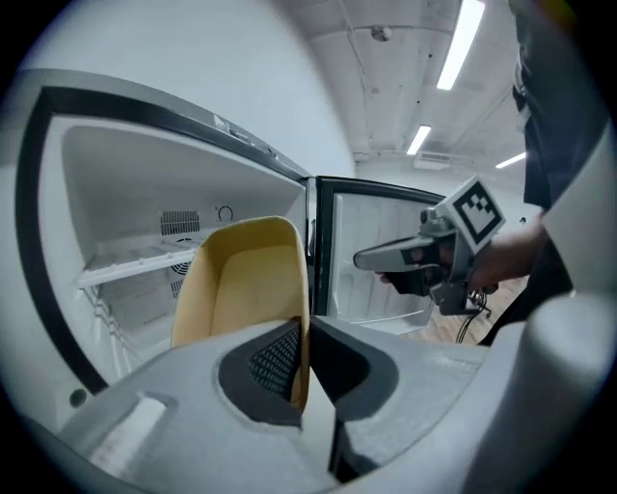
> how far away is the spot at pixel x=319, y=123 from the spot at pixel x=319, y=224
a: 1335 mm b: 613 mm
a
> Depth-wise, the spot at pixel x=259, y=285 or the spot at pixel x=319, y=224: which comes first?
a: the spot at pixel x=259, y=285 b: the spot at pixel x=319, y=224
a
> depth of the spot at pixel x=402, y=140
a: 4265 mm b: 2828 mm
b
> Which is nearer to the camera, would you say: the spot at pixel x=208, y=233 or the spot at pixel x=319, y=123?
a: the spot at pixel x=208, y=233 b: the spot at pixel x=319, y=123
a
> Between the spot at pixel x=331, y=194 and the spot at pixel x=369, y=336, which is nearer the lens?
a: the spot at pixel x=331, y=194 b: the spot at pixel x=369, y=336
b
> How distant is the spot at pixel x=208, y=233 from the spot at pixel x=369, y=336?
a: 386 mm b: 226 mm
a
